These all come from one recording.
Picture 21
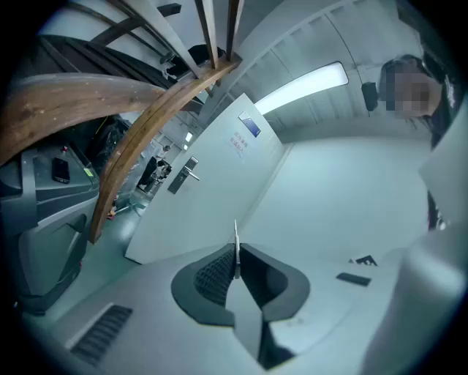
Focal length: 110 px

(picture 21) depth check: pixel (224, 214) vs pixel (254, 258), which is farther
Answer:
Pixel (224, 214).
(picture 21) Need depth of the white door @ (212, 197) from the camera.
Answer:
99.4 cm.
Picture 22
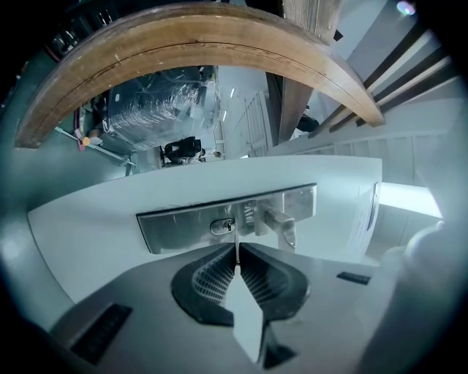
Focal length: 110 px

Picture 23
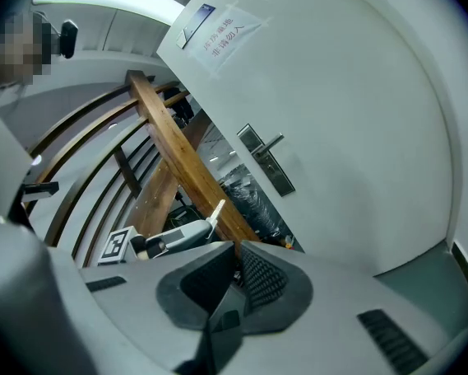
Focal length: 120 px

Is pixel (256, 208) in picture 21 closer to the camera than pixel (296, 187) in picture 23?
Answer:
No.
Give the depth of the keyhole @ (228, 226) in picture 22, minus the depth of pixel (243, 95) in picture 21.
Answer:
-77.9 cm.
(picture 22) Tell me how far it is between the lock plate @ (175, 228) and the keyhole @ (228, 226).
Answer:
8.0 cm.
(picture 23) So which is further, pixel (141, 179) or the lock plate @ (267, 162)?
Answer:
Pixel (141, 179).
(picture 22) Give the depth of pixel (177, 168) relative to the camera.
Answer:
14.4 cm.
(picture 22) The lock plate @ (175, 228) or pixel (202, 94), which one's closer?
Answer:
The lock plate @ (175, 228).
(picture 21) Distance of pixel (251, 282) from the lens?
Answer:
7.9 cm.
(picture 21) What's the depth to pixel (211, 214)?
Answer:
102.0 cm.
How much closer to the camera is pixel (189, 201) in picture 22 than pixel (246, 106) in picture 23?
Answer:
28.4 cm.
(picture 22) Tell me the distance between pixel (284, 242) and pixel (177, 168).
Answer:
18.2 cm.
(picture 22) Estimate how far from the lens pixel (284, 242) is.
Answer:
13.5 cm.
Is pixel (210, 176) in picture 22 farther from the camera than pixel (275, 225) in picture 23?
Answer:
No.
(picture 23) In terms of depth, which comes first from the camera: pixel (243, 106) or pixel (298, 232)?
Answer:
Pixel (243, 106).
